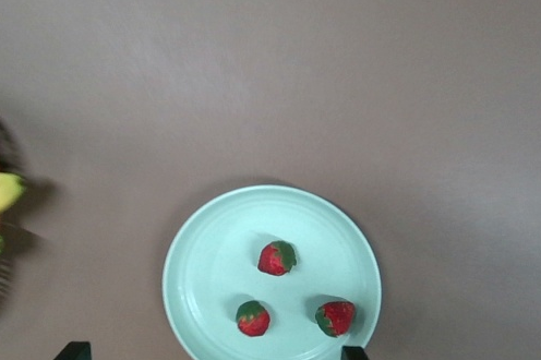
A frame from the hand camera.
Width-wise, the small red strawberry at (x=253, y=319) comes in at 30 millimeters.
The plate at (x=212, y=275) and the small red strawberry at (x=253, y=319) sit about 58 millimeters from each other.
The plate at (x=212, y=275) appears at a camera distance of 411 millimeters.
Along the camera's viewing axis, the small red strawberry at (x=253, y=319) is 390 millimeters out.
